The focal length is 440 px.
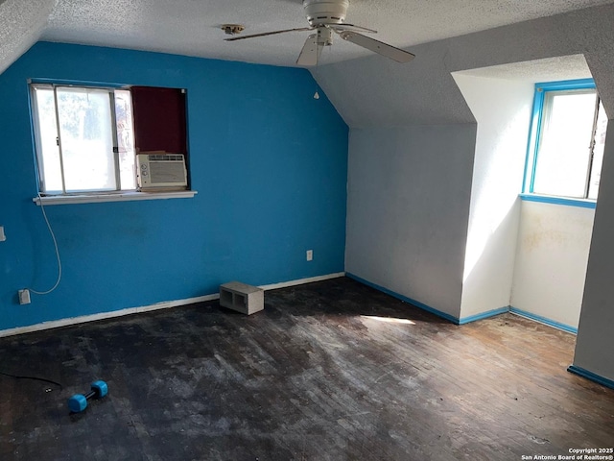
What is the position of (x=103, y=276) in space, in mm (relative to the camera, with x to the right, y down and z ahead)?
(-1656, 370, 3588)

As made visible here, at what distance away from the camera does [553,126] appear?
3613mm

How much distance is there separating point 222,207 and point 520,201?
2622 mm

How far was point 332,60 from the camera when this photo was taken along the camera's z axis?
3742mm

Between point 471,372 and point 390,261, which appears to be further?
point 390,261

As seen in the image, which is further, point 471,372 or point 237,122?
point 237,122

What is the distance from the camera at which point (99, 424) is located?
2.35m

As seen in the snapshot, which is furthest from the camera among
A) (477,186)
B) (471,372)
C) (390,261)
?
(390,261)

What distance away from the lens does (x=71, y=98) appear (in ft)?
11.1

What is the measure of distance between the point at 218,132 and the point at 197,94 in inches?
13.9

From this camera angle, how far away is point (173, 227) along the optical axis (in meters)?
3.83

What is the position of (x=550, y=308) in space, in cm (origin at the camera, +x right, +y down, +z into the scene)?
(202, 65, 367)

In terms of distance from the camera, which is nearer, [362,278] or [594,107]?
[594,107]

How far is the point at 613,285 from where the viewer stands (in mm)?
2662

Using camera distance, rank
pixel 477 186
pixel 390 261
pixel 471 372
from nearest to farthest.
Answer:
pixel 471 372 < pixel 477 186 < pixel 390 261

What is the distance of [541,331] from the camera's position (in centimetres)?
354

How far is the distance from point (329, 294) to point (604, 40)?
9.63 feet

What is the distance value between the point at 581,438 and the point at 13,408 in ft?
9.99

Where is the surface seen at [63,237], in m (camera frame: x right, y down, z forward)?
(-1.87, 0.06, 3.39)

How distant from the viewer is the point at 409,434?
2287mm

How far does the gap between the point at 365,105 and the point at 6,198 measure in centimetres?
300

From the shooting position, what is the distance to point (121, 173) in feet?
12.0

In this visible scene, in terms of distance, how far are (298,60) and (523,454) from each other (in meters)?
2.22
